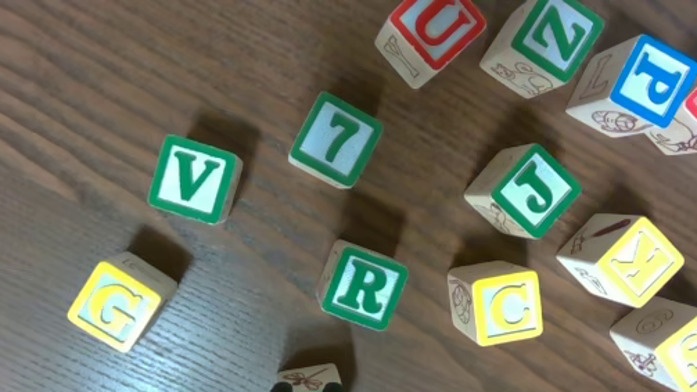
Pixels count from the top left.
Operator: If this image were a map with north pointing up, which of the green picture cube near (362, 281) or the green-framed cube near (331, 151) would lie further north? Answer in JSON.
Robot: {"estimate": "the green-framed cube"}
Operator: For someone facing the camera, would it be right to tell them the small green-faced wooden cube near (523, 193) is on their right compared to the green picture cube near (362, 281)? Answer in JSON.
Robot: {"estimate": "no"}
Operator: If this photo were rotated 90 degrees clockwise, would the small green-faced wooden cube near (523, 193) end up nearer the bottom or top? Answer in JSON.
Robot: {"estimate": "bottom"}
